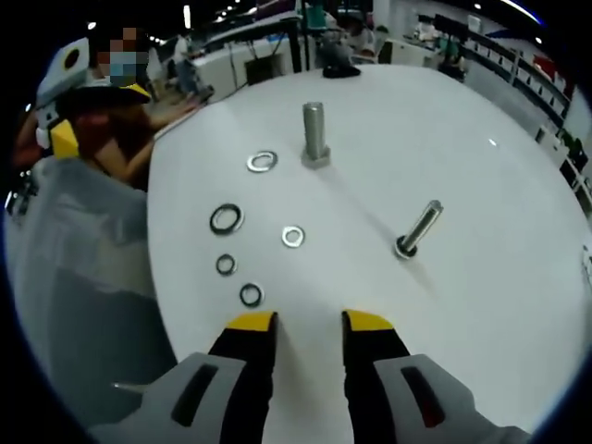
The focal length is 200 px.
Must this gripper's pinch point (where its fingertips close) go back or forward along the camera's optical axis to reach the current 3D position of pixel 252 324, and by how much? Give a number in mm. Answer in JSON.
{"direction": "back", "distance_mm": 37}

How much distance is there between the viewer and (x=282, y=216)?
0.565 ft

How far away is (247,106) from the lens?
12.34 inches

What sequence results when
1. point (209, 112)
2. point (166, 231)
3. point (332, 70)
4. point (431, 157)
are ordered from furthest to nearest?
point (332, 70) → point (209, 112) → point (431, 157) → point (166, 231)

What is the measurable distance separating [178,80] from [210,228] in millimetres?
4118

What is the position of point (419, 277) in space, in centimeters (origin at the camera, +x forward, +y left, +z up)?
(13.1, -9.2, -4.1)

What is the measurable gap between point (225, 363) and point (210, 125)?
359 mm

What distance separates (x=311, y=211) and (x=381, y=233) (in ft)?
0.210

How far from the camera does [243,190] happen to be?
194 millimetres

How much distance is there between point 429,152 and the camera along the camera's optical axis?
0.208 m

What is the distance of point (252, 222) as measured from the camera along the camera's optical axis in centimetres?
17.2

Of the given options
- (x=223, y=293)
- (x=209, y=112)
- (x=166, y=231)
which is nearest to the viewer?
(x=223, y=293)

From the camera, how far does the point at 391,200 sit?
0.564 feet

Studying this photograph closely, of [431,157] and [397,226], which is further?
[431,157]

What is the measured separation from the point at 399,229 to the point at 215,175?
20.6 cm

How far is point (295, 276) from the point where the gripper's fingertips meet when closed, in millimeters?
32

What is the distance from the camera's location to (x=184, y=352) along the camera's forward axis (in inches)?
4.44

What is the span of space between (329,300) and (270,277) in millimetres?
47

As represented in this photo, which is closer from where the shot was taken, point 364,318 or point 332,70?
point 364,318

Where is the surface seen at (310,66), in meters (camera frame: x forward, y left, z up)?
(1.480, -0.076, 1.596)

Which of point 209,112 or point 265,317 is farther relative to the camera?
point 209,112

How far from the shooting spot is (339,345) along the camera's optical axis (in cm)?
11.4

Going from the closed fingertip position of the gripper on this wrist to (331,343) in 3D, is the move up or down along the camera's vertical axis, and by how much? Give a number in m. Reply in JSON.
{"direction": "down", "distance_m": 0.018}

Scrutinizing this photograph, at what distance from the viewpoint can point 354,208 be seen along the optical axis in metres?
0.170

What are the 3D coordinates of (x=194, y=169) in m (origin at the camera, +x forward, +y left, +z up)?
(0.226, 0.144, 0.075)

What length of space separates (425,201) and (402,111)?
0.696 feet

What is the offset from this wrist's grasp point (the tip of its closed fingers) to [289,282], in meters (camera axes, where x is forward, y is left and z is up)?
(0.016, 0.013, 0.020)
